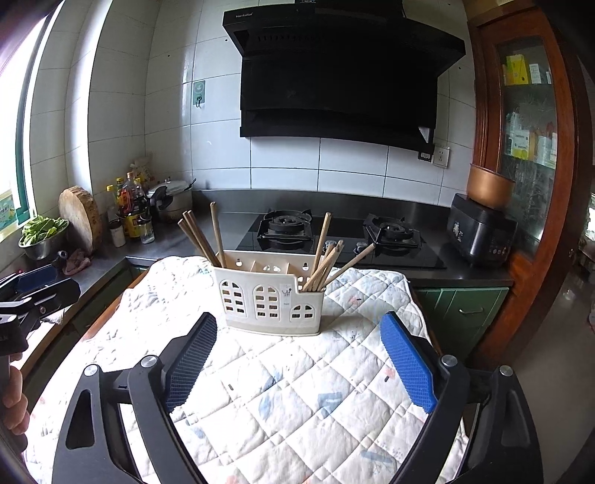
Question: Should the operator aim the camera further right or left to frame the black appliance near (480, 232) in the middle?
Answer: Right.

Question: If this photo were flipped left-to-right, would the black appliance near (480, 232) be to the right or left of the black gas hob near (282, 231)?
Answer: Left.

